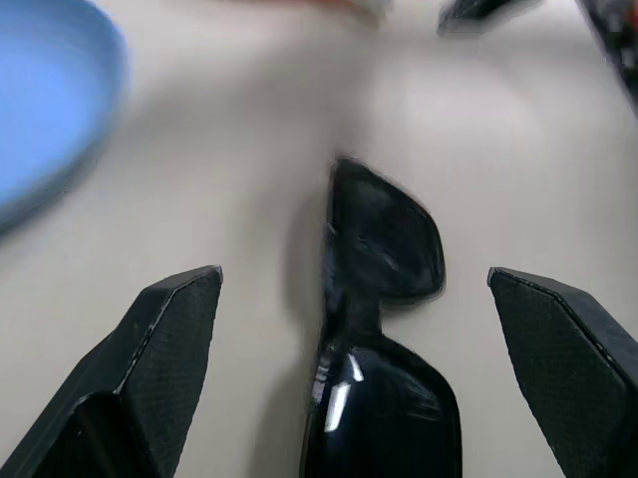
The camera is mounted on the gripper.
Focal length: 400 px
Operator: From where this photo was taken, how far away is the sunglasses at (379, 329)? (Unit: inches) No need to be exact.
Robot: 5 inches.
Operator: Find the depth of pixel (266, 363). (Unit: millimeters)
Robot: 130 millimeters or so.
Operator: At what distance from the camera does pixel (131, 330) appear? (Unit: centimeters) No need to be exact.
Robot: It's roughly 7 centimeters from the lens.
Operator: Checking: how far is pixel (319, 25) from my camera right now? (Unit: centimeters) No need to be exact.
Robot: Roughly 26 centimeters.
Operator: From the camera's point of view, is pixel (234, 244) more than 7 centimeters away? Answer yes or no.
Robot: Yes.
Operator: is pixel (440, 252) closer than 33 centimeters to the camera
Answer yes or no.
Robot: Yes.
